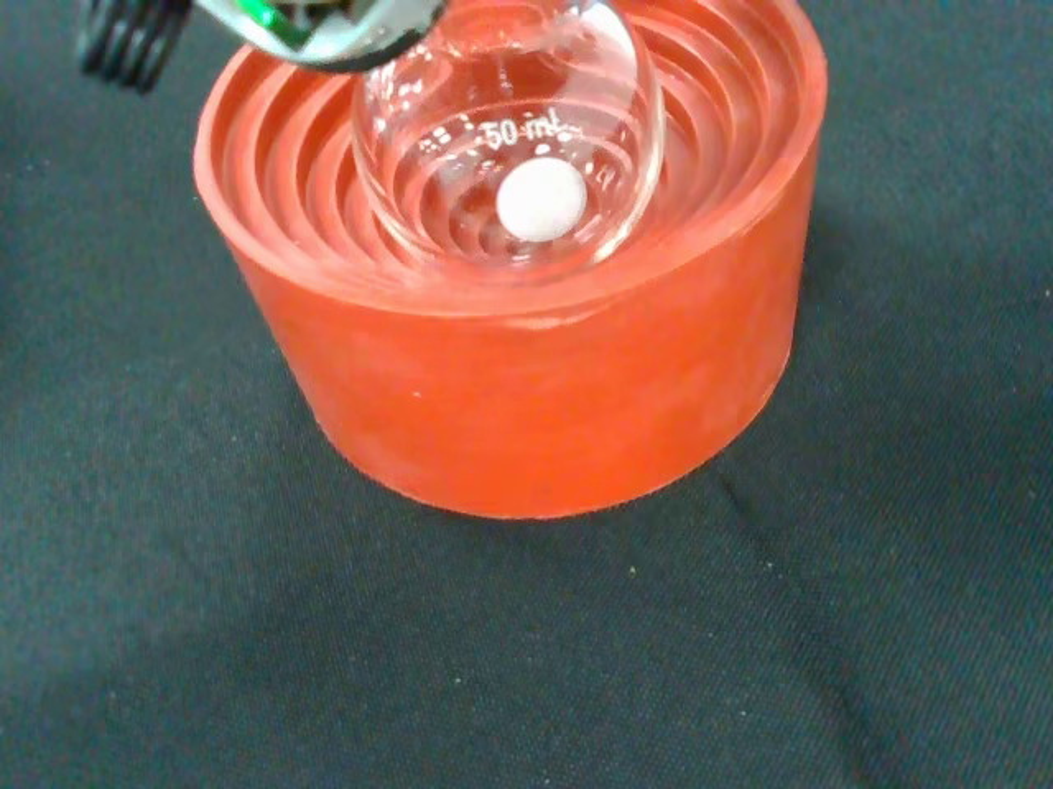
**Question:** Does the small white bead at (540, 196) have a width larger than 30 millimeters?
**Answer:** No

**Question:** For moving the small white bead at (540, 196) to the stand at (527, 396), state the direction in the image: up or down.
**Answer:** Down

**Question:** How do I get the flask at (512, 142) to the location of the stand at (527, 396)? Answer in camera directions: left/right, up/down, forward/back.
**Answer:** 2 millimeters right, then 36 millimeters down, then 4 millimeters back

